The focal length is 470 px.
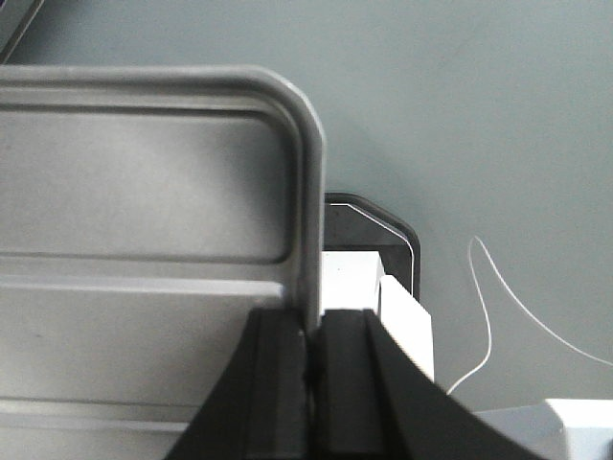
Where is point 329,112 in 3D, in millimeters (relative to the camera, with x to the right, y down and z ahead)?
(50, -216, 1004)

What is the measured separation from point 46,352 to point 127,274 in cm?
3.3

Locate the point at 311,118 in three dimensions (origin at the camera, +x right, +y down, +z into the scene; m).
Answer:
(0.001, -0.021, 0.105)

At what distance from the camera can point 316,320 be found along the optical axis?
107 mm

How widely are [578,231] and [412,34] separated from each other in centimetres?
54.1

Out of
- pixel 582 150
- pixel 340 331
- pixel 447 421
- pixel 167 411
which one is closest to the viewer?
pixel 447 421

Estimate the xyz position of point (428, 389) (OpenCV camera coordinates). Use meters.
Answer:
(0.021, 0.030, 0.080)

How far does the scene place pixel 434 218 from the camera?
992mm

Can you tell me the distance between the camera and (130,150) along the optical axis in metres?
0.116

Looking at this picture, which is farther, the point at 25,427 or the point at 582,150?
the point at 582,150

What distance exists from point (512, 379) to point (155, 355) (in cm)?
113.5

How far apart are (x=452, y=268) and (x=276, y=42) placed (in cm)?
60.9

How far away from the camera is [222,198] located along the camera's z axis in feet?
0.378

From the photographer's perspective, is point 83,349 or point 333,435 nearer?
point 333,435

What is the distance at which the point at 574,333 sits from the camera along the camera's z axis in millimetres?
1062

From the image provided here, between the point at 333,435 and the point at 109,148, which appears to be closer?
the point at 333,435

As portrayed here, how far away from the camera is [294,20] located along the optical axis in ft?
3.202

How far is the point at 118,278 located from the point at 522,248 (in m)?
0.988

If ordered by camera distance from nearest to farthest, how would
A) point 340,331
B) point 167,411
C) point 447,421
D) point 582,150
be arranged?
point 447,421 → point 340,331 → point 167,411 → point 582,150

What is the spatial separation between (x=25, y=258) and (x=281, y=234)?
0.068 meters

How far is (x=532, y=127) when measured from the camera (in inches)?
36.05

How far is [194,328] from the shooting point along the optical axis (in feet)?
0.406

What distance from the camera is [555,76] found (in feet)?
2.661
